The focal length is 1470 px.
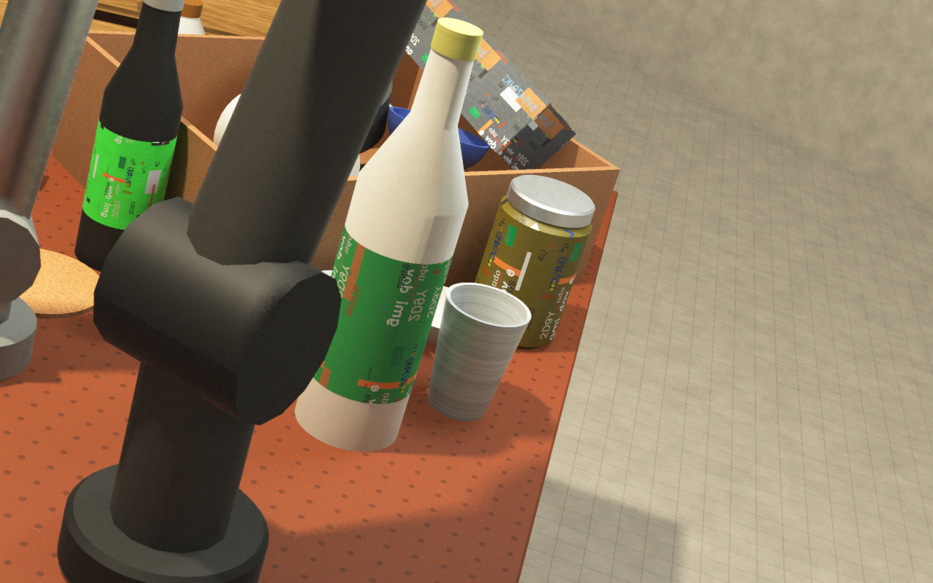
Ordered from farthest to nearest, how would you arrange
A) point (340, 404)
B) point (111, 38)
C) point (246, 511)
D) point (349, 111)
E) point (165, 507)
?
point (111, 38), point (340, 404), point (246, 511), point (165, 507), point (349, 111)

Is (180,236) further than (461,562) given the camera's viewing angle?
No

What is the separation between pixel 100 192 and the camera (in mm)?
1124

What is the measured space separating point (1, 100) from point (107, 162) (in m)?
0.218

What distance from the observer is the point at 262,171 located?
2.429 ft

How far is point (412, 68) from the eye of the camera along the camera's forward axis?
152.7cm

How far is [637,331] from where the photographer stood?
2882 millimetres

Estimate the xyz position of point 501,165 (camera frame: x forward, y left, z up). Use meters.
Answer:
(1.451, -0.035, 0.125)

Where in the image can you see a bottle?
[395,258]

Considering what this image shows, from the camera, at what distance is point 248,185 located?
743 mm

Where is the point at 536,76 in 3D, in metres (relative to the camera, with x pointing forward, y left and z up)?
(4.263, -0.202, 0.624)

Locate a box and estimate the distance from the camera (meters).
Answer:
(498,97), 1.333 meters

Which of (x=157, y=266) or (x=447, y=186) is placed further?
(x=447, y=186)

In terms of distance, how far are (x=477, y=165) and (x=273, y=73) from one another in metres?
0.747

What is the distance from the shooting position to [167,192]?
3.845ft

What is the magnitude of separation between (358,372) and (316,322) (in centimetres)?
21.7

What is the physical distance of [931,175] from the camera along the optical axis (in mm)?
4189

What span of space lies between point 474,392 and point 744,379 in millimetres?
1818

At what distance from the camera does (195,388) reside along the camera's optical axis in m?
0.760
